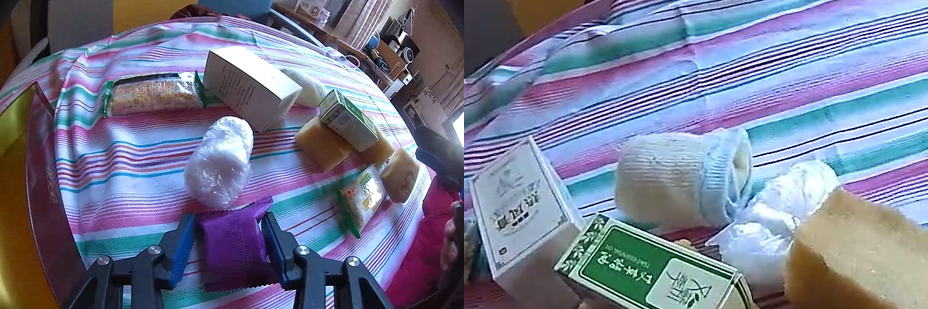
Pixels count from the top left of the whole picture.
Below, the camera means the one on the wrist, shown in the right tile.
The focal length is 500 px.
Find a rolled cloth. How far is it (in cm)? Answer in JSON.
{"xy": [675, 176], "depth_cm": 24.8}
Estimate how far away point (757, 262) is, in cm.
21.4
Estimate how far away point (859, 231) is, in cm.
18.5
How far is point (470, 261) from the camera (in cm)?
28.1
